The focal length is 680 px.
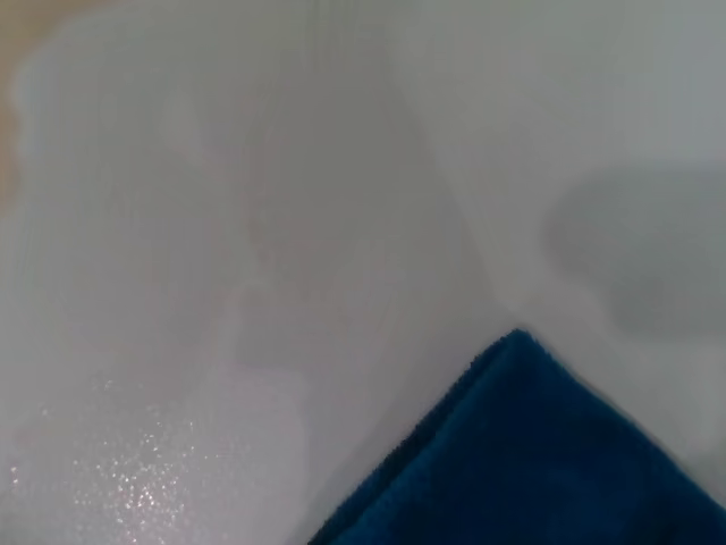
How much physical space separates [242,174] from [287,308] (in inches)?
1.68

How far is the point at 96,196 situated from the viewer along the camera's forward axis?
8.05 inches

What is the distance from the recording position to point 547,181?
0.206m

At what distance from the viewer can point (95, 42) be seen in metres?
0.211

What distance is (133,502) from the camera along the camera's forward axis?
19.2 centimetres

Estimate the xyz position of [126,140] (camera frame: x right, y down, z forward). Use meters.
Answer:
(-0.073, -0.040, 0.207)

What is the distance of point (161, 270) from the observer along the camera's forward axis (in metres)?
0.202

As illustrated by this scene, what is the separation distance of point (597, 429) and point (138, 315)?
133 mm

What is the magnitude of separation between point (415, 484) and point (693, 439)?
8.0 centimetres

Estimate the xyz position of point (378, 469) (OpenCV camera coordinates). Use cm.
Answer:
(0.2, 5.5, 19.4)

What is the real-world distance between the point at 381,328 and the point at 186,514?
0.245 ft

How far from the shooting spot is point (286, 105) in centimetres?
20.9

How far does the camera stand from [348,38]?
21.1 cm

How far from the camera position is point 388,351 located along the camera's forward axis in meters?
0.199

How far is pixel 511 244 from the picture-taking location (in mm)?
203

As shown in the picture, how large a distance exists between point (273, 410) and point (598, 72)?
0.140 meters

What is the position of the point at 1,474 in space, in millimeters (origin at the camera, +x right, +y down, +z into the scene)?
(-103, 56, 193)
